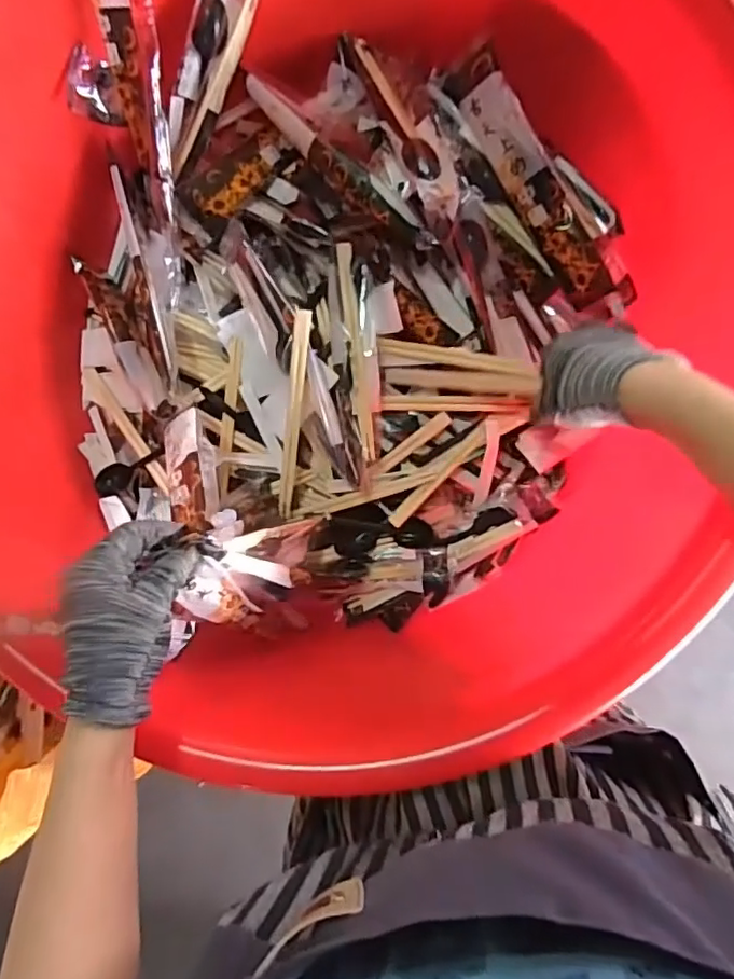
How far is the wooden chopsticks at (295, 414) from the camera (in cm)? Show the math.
Edges: (303, 308), (286, 517)
True span ≈ 18.8 cm
Span in the image = √((303 − 286)² + (517 − 308)²) = 210 px
Focal length ≈ 640 px
Distance = focal length × true span ÷ span in the image = 640 × 18.8 ÷ 210 = 57.3 cm
